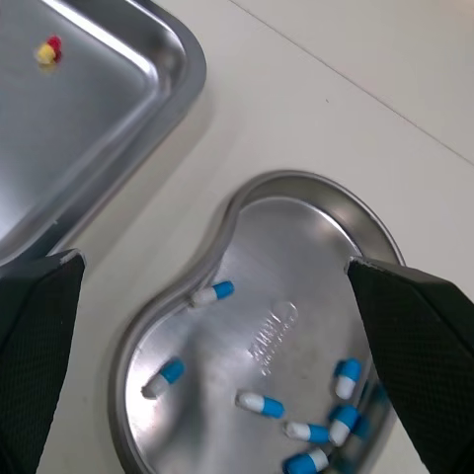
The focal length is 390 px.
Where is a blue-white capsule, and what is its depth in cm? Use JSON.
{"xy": [173, 369], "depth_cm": 16.2}
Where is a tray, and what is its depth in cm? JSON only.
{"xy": [291, 229], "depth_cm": 21.1}
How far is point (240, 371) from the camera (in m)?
0.174
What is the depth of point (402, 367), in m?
0.077
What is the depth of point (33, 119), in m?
0.206
